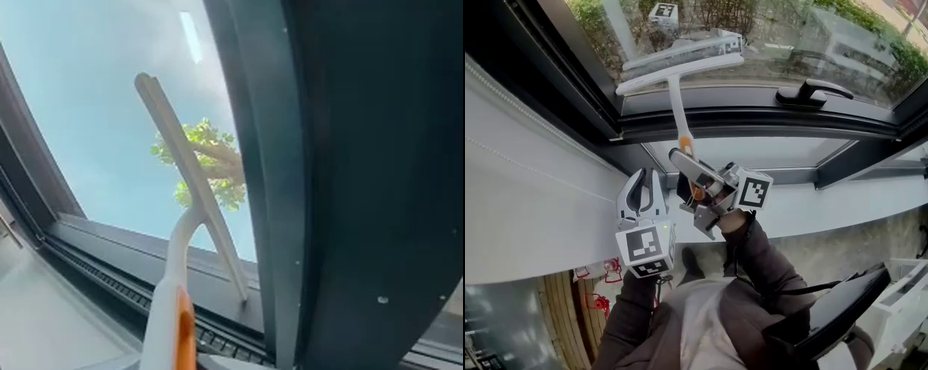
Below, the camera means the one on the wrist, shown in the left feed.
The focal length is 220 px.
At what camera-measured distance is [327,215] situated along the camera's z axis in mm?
87

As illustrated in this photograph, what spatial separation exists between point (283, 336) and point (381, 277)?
0.070m

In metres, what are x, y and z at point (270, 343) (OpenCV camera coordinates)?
(0.043, 0.144, 0.177)

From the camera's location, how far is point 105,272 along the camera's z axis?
33.6 cm

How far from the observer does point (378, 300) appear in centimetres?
9.4

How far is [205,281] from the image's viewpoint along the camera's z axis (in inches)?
10.71

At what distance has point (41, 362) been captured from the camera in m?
0.227

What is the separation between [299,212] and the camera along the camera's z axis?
3.08 inches

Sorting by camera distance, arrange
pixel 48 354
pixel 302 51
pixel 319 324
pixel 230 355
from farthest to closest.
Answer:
pixel 48 354, pixel 230 355, pixel 319 324, pixel 302 51

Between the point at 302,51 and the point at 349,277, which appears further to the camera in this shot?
the point at 349,277

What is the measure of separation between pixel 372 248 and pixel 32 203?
0.773 m

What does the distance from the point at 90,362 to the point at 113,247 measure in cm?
22.0

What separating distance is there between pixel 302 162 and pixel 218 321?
0.226 meters

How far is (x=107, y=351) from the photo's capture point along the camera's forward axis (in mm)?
255

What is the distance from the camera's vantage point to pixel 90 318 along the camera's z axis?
318mm

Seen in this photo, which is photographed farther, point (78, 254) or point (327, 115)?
point (78, 254)

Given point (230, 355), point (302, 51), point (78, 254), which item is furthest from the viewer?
point (78, 254)

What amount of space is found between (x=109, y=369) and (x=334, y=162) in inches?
4.43

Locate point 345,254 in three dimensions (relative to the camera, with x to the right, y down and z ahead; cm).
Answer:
(5.0, 2.7, 9.1)

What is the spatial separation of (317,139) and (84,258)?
484mm

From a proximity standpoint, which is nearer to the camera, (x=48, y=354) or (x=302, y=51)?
(x=302, y=51)

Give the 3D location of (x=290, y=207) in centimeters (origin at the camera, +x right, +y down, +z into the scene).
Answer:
(2.1, 0.8, 8.0)

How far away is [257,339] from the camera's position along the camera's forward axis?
19.9cm
